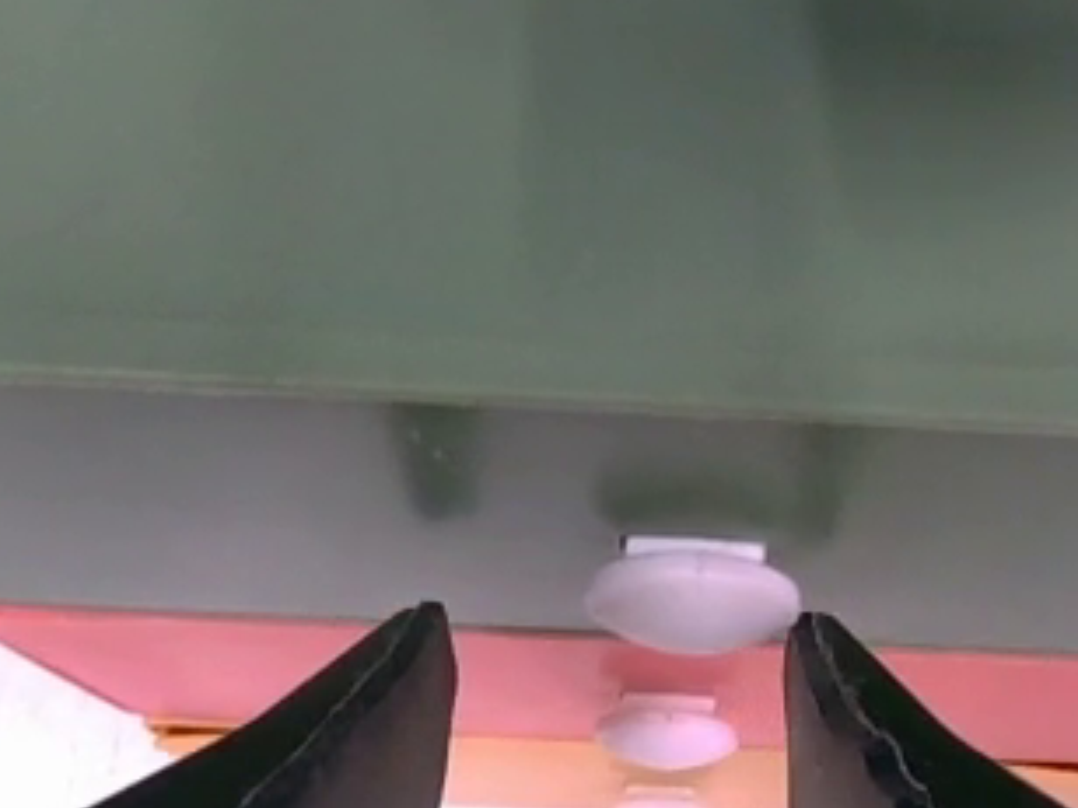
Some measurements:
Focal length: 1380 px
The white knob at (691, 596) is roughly 2 centimeters across.
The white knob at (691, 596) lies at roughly 13 centimeters from the camera.
